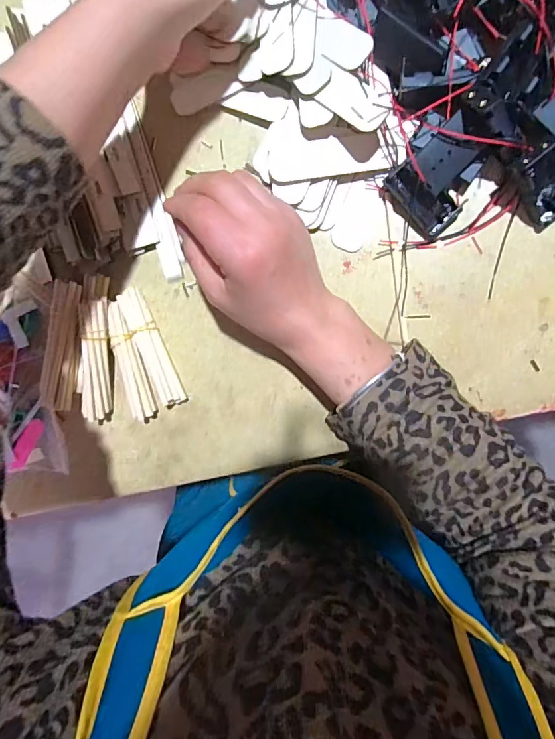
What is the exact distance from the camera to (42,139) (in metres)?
0.224

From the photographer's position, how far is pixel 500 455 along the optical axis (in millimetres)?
298

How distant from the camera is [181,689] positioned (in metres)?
0.206

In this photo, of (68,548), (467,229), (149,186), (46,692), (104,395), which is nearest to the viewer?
(46,692)

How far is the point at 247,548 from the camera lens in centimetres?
30.5

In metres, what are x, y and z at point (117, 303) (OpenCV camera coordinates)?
(-0.133, -0.059, 0.370)

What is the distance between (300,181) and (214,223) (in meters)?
0.105

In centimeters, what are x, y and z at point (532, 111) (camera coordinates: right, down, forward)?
(17.6, -17.9, 26.4)

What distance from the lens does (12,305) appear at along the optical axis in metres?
0.386

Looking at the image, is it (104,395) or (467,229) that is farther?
(104,395)

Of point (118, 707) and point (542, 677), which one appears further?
point (542, 677)

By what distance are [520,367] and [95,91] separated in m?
0.350

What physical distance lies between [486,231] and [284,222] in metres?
0.165

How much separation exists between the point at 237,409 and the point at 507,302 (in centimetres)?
23.9

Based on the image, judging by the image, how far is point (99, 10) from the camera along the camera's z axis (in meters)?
0.222

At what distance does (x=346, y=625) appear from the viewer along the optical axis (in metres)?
0.235

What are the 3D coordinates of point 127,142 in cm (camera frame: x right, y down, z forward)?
(-12.4, -19.0, 34.6)

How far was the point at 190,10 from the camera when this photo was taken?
0.811 feet

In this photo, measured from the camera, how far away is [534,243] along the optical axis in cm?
31.3

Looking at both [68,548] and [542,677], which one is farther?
[68,548]

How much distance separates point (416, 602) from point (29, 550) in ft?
3.978

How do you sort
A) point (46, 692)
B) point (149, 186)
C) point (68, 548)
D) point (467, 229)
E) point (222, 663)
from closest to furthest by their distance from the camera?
point (46, 692) → point (222, 663) → point (467, 229) → point (149, 186) → point (68, 548)

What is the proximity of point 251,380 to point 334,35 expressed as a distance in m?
0.274
